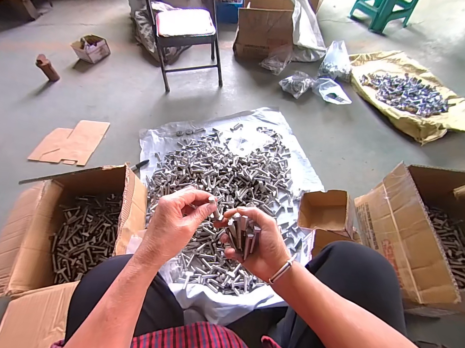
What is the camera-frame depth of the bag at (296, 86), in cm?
111.6
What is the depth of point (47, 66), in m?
1.120
